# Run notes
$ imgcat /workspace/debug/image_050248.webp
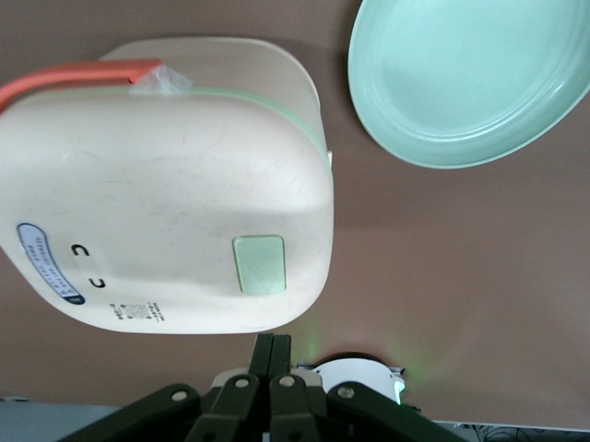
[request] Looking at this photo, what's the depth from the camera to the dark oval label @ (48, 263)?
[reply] 19.0 centimeters
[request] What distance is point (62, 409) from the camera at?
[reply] 74.7 centimeters
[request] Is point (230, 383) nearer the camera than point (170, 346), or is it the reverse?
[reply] Point (230, 383)
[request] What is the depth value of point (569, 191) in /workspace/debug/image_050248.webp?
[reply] 37.7 centimeters
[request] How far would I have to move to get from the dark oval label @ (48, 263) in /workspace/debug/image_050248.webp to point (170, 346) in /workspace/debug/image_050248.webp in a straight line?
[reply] 44.2 centimeters
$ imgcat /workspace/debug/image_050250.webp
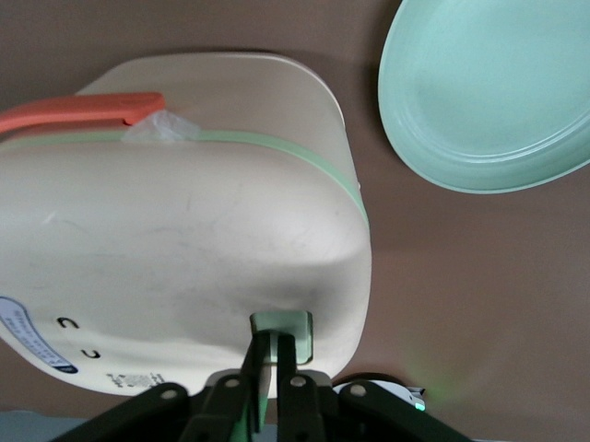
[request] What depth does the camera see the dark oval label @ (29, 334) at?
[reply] 16.0 centimeters
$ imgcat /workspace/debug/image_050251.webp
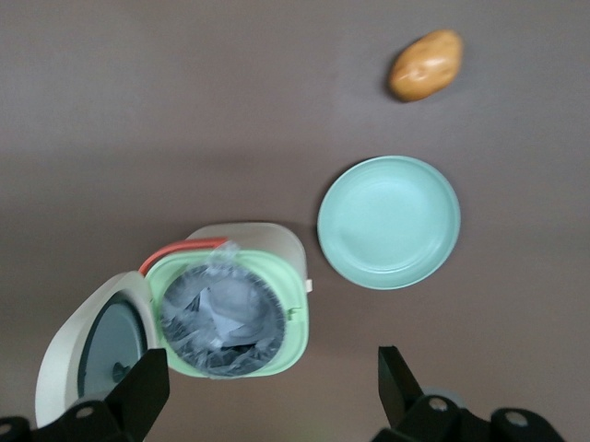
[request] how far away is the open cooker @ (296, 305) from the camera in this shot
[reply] 38.2 centimeters
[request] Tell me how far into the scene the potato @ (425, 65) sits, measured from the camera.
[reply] 42.7 centimeters
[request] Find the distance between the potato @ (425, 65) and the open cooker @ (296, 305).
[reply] 32.3 centimeters
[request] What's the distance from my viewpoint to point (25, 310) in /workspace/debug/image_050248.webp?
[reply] 52.7 centimeters
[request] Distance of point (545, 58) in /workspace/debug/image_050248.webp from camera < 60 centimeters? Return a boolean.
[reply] True
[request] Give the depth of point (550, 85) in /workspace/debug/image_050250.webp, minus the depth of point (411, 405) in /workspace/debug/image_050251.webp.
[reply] 15.6 centimeters
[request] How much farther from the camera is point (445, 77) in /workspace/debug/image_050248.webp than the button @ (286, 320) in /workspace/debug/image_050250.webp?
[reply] 15.3 centimeters
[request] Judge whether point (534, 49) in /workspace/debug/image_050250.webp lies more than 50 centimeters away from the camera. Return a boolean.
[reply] False
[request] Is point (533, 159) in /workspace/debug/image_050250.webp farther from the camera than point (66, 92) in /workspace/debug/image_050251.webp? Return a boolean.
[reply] False
